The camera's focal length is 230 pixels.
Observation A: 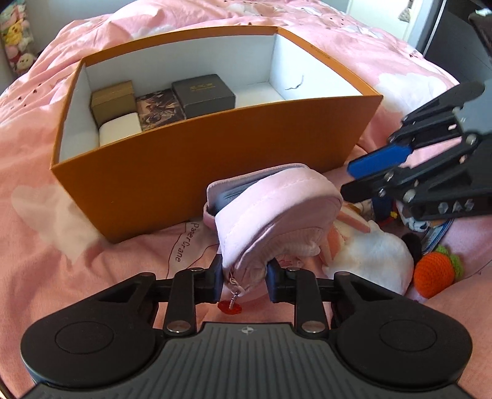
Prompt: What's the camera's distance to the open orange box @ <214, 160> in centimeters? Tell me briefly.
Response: About 16 centimeters from the camera.

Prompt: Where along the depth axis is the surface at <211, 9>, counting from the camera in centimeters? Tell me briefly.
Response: Roughly 47 centimeters from the viewpoint.

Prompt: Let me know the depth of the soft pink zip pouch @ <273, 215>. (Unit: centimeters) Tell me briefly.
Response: Around 10 centimeters.

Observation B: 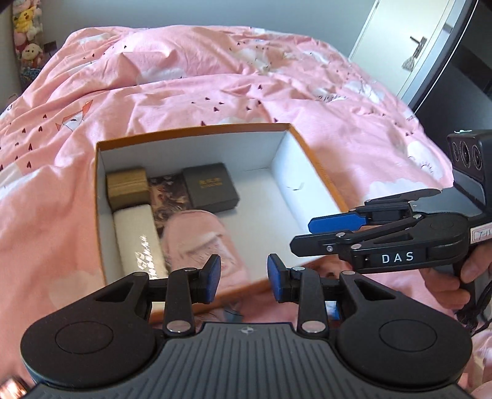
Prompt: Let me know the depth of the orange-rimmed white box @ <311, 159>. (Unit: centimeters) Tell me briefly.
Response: About 33 centimeters.

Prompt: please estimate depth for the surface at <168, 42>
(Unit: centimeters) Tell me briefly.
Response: Somewhere near 48 centimeters.

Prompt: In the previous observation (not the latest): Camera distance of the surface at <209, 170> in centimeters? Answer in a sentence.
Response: The depth is 17 centimeters.

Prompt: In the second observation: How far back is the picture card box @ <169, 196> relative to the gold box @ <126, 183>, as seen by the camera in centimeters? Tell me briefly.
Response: Roughly 5 centimeters farther from the camera.

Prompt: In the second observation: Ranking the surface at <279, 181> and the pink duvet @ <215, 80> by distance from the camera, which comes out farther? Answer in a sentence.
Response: The pink duvet @ <215, 80> sits farther back.

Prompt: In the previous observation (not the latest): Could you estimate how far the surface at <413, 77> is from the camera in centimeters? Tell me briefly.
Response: Approximately 26 centimeters.

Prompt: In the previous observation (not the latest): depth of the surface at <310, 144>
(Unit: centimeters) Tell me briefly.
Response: Close to 20 centimeters.

